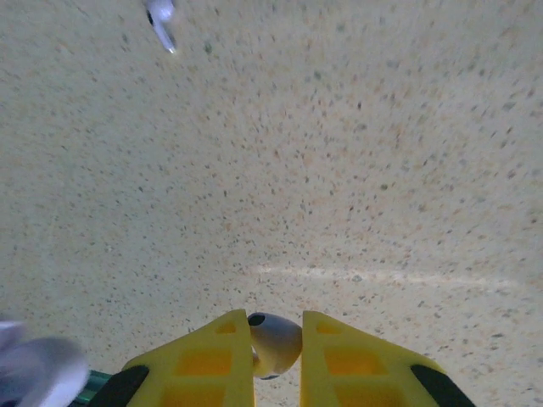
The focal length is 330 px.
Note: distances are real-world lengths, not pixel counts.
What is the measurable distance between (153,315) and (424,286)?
8.73 inches

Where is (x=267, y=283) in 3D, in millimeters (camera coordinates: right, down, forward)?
(-4, 55, 239)

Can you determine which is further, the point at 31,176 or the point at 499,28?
the point at 31,176

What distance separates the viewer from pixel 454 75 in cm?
16.6

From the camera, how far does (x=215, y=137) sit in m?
0.22

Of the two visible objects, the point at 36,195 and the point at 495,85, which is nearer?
the point at 495,85

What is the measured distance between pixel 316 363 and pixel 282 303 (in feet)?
0.59

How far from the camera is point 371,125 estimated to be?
18.6 centimetres

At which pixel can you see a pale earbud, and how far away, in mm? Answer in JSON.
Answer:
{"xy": [277, 343], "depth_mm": 80}

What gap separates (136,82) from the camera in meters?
0.23

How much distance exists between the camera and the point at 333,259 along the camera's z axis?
8.51 inches

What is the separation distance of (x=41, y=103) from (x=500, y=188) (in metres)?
0.33

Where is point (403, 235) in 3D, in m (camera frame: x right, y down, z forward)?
(0.077, 0.017, 0.196)

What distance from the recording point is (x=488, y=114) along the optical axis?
0.542ft

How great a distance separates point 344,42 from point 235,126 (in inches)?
3.20

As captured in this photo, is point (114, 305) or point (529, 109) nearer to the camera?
point (529, 109)

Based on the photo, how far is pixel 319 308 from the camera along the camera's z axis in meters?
0.23

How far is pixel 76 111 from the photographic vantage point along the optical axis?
10.08 inches
